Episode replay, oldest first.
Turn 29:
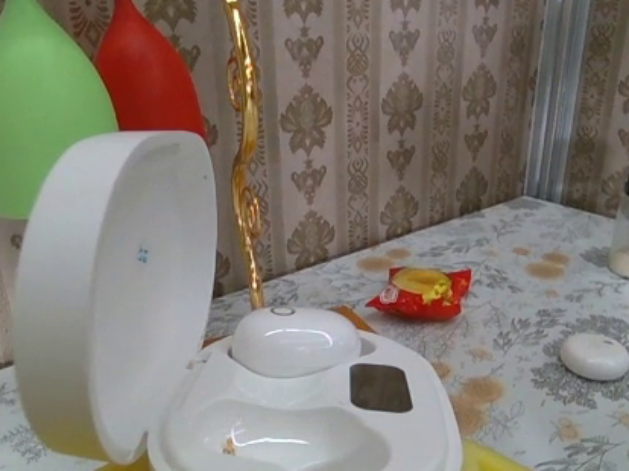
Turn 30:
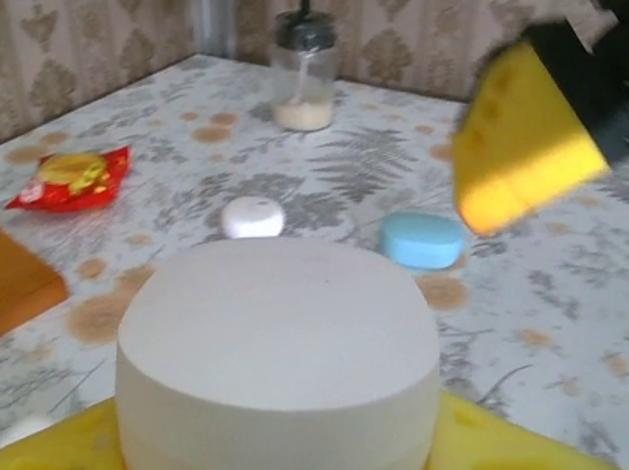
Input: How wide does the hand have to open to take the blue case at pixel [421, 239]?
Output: ~2.3 inches
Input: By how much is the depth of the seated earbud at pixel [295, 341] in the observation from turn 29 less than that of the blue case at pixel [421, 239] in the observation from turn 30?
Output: 12.9 inches
